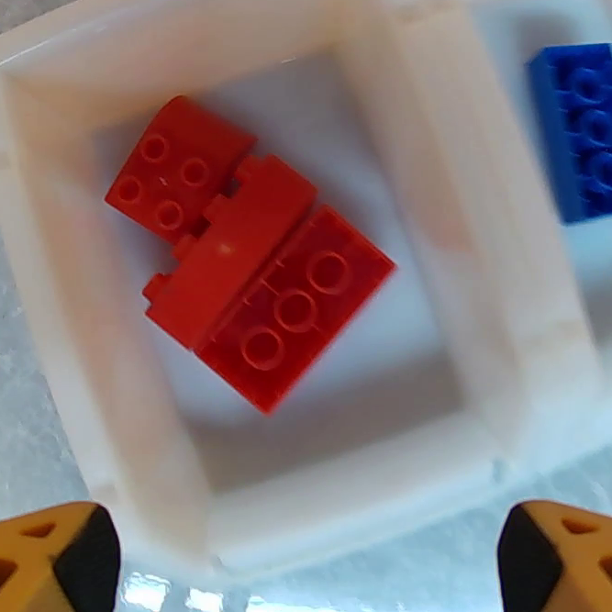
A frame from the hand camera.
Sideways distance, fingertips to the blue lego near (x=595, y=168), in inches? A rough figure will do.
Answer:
5 right
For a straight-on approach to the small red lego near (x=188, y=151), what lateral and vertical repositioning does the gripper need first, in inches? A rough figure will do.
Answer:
1 left and 0 up
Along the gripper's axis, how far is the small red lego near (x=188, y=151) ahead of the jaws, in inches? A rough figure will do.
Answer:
5
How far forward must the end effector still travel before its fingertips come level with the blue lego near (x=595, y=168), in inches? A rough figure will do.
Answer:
5
